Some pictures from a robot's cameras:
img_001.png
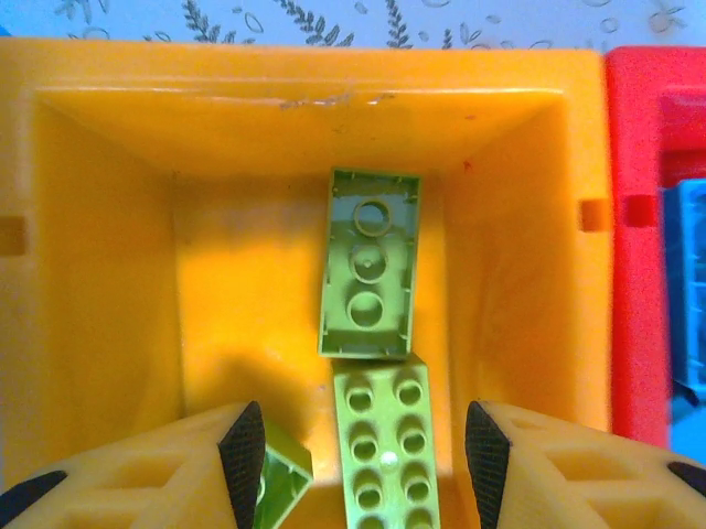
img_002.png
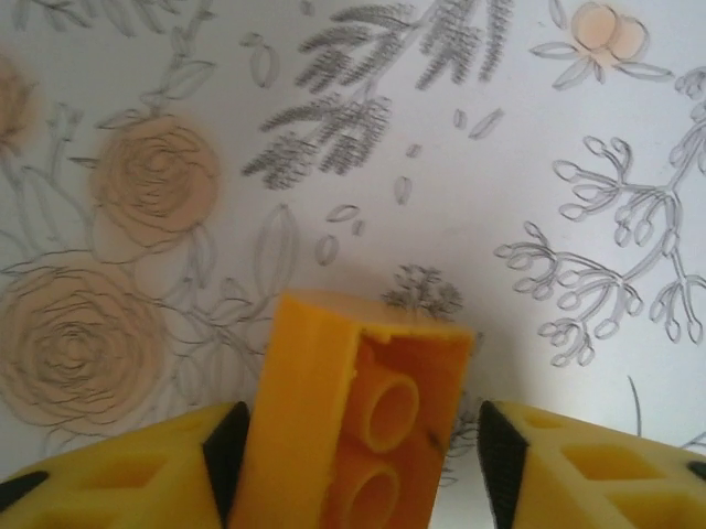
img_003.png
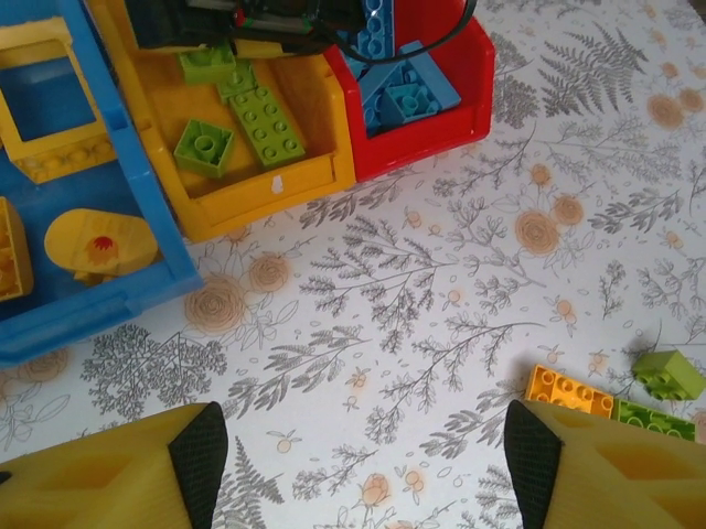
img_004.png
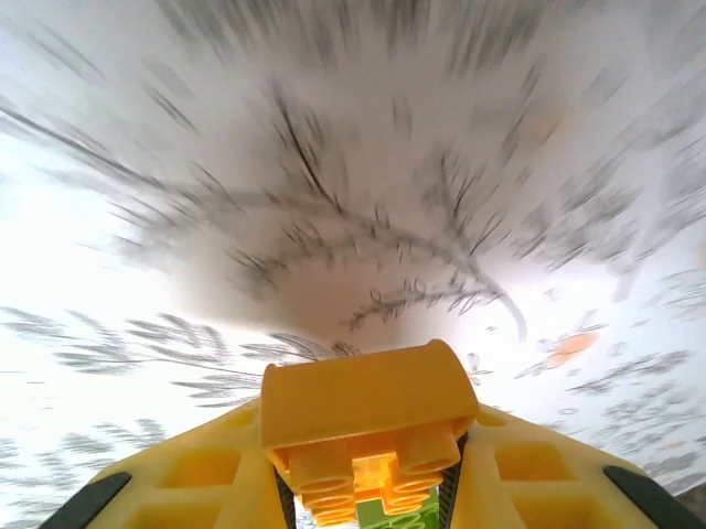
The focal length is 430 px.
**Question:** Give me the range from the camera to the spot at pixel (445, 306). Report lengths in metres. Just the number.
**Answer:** 0.115

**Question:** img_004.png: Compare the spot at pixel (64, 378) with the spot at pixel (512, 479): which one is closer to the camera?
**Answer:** spot at pixel (512, 479)

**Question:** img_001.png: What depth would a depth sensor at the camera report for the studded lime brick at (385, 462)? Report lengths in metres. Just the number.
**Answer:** 0.139

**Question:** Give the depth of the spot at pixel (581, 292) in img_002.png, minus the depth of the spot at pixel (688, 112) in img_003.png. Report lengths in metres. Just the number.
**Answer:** -0.337

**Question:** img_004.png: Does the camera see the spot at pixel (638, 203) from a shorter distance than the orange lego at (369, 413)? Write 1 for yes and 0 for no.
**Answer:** 0

